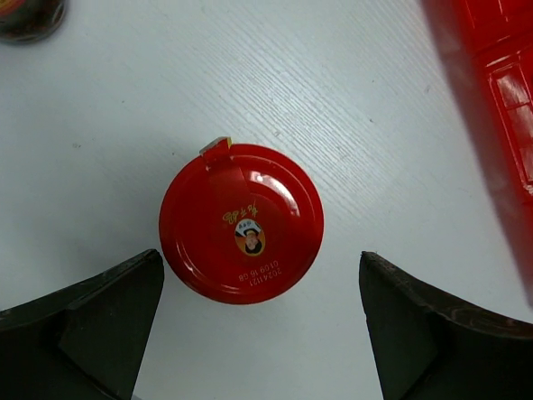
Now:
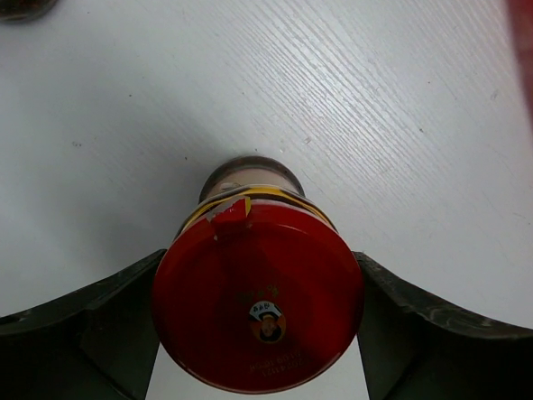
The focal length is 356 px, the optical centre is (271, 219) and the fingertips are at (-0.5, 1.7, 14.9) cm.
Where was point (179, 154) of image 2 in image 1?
[168, 151]
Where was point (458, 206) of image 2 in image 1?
[410, 184]
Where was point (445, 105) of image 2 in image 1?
[389, 99]
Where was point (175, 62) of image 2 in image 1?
[161, 72]
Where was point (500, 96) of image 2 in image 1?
[431, 90]
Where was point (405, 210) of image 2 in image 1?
[365, 190]
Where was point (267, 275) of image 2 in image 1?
[249, 199]
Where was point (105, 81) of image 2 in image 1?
[100, 90]
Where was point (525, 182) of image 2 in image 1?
[462, 161]
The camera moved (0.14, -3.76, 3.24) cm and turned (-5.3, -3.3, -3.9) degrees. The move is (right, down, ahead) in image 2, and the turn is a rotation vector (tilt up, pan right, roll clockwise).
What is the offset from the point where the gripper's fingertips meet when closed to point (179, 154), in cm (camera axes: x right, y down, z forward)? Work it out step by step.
Match in image 1: (168, 151)
Lens distortion: small
With the camera's turn undone = (168, 151) rotated by (5.3, 3.3, 3.9) degrees = (194, 111)
Parallax in y = 111 - 154 = -43 px
Pixels from centre = 111 - 219 = -108 px
Depth = (focal length * move down - pixels from centre * move ahead) / parallax = (356 * (-3.76) - (-108) * 3.24) / (-43) = (-1338.56 - (-349.92)) / (-43) = -988.64 / (-43) = 23.0 cm
Right of the camera = (x - centre x) * depth / focal length = (179 - 271) * 23.0 / 356 = -5.9 cm
Down from the camera = (y - centre y) * depth / focal length = (154 - 219) * 23.0 / 356 = -4.2 cm
Offset = (right, down, depth) - fingertips = (-5.9, -4.2, 23.0) - (-0.5, 1.7, 14.9) = (-5.4, -5.9, 8.1) cm
Is that point where the fingertips would close? no
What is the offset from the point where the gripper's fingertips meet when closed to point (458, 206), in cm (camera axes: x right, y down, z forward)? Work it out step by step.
Match in image 1: (410, 184)
Lens distortion: small
With the camera's turn undone = (410, 184) rotated by (5.3, 3.3, 3.9) degrees = (439, 160)
Parallax in y = 160 - 206 = -46 px
Pixels from centre = 160 - 219 = -59 px
Depth = (focal length * move down - pixels from centre * move ahead) / parallax = (356 * (-3.76) - (-59) * 3.24) / (-46) = (-1338.56 - (-191.16)) / (-46) = -1147.4 / (-46) = 24.9 cm
Right of the camera ≈ 13.2 cm
Down from the camera ≈ -0.9 cm
Offset = (right, down, depth) - fingertips = (13.2, -0.9, 24.9) - (-0.5, 1.7, 14.9) = (13.7, -2.6, 10.0) cm
Is that point where the fingertips would close? no
